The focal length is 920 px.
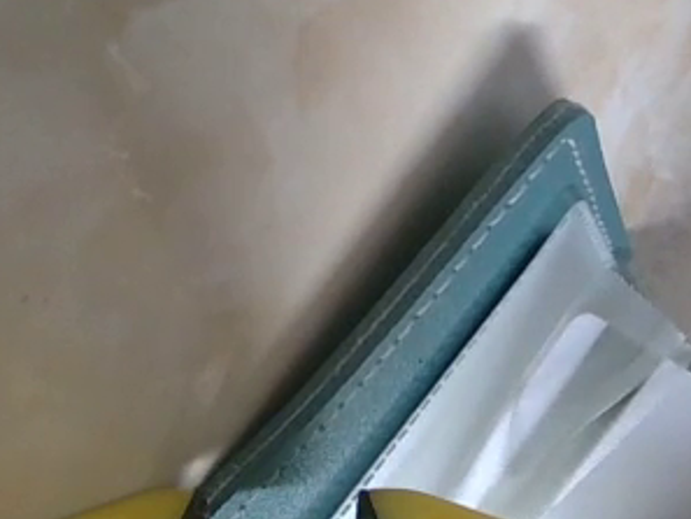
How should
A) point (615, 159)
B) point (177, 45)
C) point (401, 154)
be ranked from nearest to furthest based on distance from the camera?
point (177, 45) < point (401, 154) < point (615, 159)

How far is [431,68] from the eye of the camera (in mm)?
88

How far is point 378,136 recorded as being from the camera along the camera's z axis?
8.7 centimetres

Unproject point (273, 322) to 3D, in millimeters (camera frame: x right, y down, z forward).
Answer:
(-7, 6, 89)

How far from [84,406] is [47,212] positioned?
0.020m

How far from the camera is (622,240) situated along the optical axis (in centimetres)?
12.3

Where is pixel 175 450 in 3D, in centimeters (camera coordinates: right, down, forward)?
(-1.6, 1.8, 8.9)

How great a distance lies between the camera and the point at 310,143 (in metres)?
0.080

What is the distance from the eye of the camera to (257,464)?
9.3 centimetres

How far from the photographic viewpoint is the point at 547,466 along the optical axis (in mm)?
144

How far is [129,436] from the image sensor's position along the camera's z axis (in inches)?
3.23

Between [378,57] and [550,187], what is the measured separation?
0.029 meters

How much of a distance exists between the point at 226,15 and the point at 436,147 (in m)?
0.036

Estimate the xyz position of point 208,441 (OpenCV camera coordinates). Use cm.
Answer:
(-1.4, 1.8, 9.2)

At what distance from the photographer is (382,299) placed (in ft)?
0.315

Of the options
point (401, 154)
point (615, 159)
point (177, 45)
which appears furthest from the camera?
point (615, 159)

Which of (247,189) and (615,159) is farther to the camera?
(615,159)

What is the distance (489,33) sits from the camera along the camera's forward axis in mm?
92

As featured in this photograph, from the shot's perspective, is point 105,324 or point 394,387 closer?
point 105,324

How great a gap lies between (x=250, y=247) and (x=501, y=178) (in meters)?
0.030

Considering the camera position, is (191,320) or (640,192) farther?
(640,192)

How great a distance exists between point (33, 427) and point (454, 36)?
2.05 inches

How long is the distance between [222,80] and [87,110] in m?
0.012
